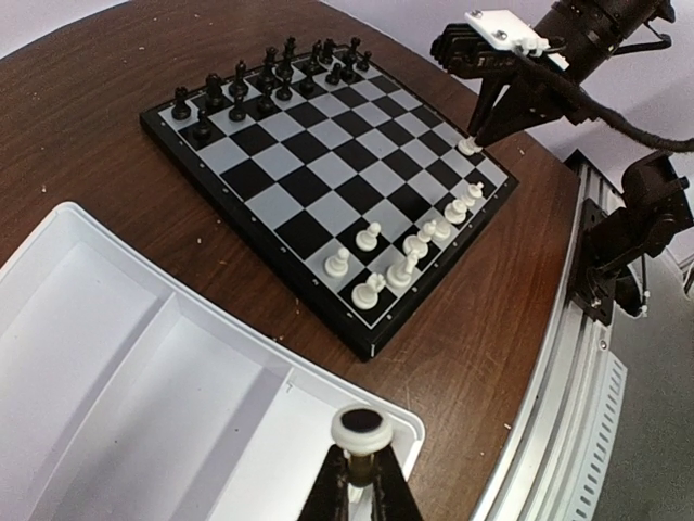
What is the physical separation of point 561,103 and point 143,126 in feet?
1.131

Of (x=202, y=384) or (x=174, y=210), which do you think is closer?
(x=202, y=384)

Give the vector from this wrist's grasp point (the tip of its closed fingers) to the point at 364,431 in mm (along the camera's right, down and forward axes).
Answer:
(1, -15, -12)

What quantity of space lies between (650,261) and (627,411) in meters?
0.285

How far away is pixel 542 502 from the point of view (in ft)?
0.739

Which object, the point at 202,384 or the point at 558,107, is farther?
the point at 558,107

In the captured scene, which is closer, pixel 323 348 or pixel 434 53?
pixel 434 53

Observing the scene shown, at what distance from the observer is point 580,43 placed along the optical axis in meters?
0.190

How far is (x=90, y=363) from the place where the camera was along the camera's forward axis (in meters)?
0.181

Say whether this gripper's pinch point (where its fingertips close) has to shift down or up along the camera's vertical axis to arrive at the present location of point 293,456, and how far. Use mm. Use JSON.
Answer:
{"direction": "down", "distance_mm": 58}

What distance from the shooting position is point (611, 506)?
0.237 meters

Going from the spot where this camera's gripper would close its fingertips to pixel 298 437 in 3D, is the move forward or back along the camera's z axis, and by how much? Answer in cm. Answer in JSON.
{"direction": "forward", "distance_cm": 11.0}

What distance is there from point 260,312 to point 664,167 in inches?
15.80

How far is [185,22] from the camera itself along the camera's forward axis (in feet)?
1.230

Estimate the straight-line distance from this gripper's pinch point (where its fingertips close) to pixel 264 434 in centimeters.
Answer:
12.7

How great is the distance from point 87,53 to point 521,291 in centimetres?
55.2

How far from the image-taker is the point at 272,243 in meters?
0.245

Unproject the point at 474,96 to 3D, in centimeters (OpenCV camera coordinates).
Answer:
(17.4, -25.9, 48.2)

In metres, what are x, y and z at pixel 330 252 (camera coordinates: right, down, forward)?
(-0.019, -0.013, 0.256)

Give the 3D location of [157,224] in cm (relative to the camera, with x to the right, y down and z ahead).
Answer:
(-14.6, -3.4, 24.0)

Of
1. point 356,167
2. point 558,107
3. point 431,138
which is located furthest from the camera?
point 431,138

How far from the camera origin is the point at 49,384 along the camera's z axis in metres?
0.164

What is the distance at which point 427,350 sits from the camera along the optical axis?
26.2 cm

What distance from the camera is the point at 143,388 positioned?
0.613 feet

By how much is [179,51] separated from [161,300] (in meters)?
0.313

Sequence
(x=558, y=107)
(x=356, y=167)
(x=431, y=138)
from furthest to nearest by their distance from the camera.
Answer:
(x=431, y=138), (x=356, y=167), (x=558, y=107)

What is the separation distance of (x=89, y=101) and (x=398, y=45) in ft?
1.440
